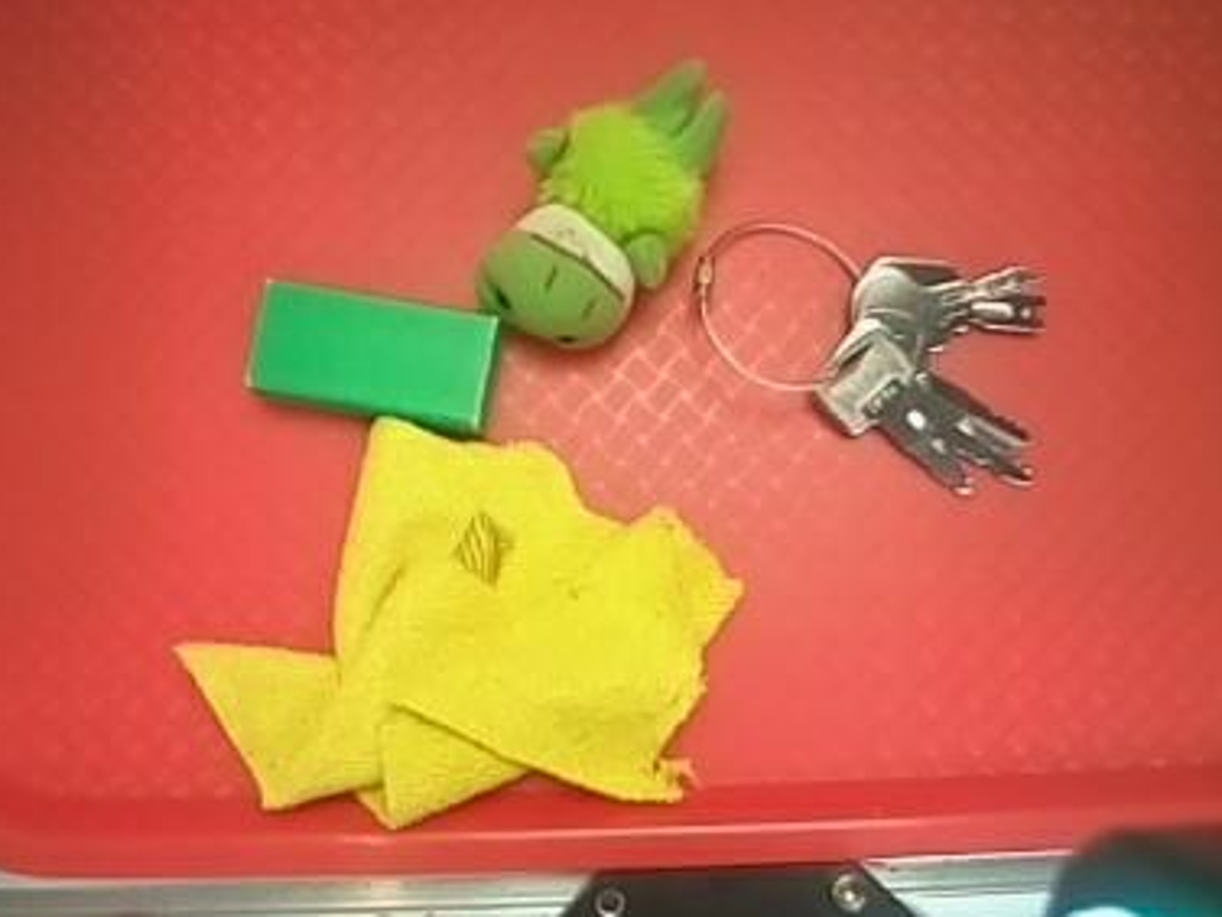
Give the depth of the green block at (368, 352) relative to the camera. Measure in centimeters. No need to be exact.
26 centimeters
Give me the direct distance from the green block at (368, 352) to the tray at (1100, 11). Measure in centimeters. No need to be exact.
22 centimeters
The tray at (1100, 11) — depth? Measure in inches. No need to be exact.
11 inches
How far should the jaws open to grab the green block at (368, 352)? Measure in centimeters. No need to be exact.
3 centimeters
